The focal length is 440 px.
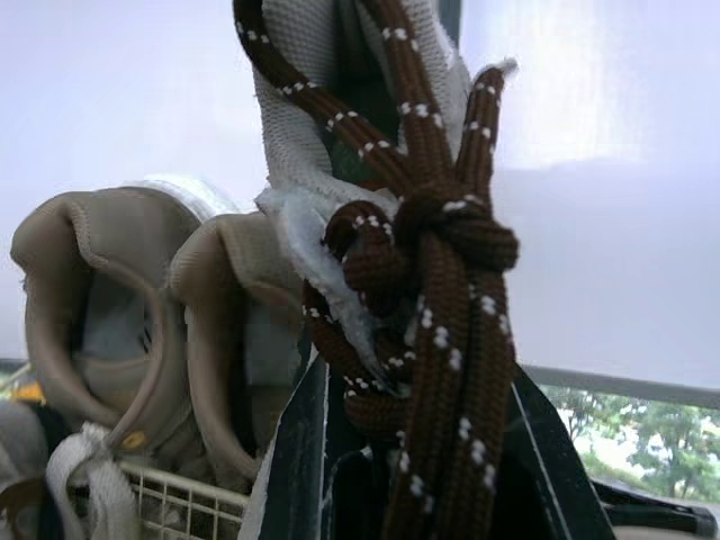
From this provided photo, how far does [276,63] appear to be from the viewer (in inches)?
3.05

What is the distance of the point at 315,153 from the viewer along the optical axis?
8.3 centimetres

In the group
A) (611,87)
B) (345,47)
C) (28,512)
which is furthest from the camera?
(611,87)

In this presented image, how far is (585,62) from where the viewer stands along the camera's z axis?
0.528 meters

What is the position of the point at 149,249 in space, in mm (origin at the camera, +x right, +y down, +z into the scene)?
(-96, -11, 201)

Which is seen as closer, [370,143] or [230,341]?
[370,143]

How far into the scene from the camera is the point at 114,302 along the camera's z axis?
20.7 cm

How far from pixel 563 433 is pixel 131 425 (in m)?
0.176

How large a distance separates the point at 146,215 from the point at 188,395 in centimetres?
8.8

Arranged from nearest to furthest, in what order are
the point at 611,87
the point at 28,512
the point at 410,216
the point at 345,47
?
the point at 410,216 → the point at 345,47 → the point at 28,512 → the point at 611,87

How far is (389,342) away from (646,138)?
0.599 metres

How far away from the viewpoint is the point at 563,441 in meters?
0.064

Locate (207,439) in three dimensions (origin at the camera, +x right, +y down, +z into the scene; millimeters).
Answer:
(-60, 66, 174)

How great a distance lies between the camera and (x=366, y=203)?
6.9cm

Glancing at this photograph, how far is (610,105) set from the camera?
0.529 meters

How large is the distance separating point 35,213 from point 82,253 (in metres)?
0.031

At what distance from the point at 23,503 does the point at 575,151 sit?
0.602 m

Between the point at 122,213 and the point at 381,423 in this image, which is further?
the point at 122,213

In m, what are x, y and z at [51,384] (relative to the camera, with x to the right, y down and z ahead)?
(-0.136, 0.049, 0.194)

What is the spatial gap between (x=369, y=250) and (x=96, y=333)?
19.2 centimetres

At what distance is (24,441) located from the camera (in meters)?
0.172

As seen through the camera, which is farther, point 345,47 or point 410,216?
point 345,47

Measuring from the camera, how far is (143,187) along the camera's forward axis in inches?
8.92
